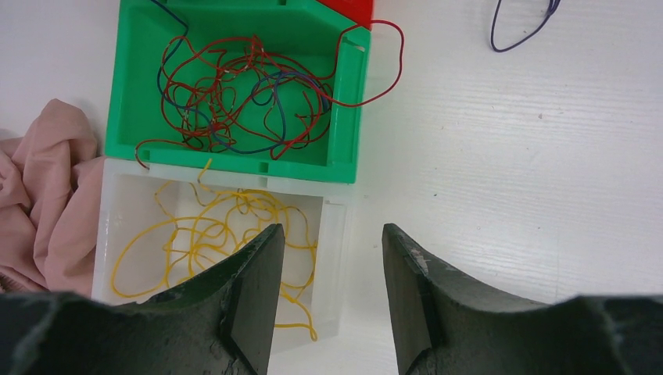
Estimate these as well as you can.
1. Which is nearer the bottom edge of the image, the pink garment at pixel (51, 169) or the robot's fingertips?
The robot's fingertips.
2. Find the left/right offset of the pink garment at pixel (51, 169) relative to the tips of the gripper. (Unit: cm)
Left by 24.6cm.
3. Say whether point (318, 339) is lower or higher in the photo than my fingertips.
Lower.
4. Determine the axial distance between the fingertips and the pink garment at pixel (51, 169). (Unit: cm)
Roughly 11.9cm.
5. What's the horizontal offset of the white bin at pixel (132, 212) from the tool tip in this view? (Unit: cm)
Left by 15.7cm.
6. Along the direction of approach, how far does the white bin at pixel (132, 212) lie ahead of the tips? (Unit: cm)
Roughly 7.2cm.
